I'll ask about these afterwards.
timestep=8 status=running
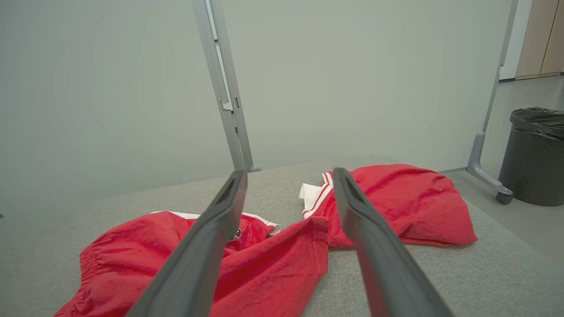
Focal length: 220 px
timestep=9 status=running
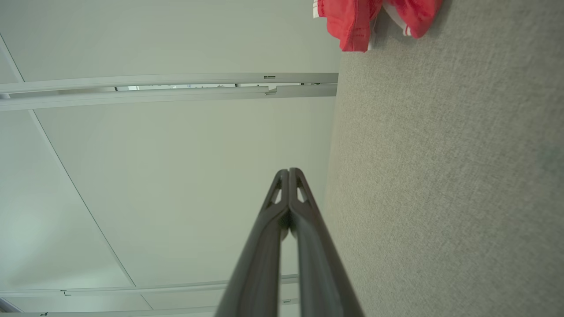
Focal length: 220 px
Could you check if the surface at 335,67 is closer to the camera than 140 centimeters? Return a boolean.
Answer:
True
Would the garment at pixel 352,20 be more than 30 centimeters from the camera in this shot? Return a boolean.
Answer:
False
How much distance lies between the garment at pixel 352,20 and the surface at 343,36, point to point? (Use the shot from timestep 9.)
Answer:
Approximately 1.9 centimeters
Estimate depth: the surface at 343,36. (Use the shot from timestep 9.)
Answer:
Approximately 18.1 centimeters
